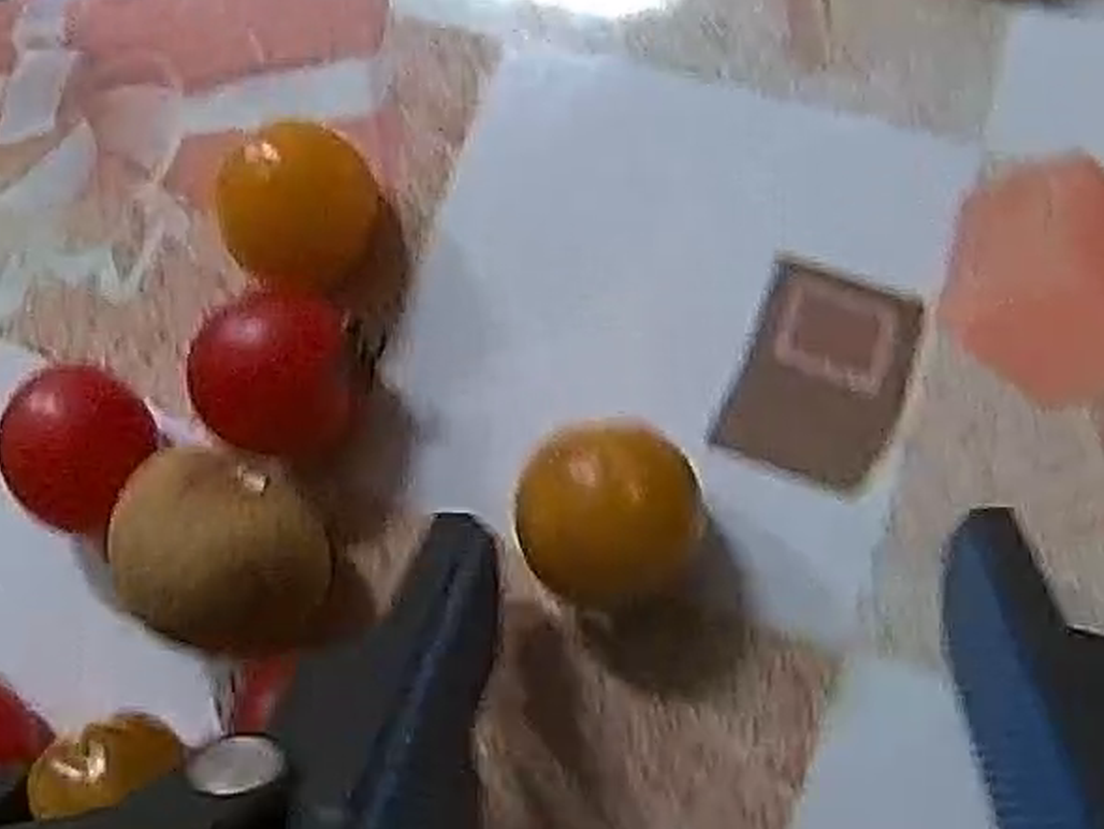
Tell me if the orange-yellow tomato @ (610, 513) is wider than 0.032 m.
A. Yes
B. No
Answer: B
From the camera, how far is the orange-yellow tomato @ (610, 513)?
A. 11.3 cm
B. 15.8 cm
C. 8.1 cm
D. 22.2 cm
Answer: A
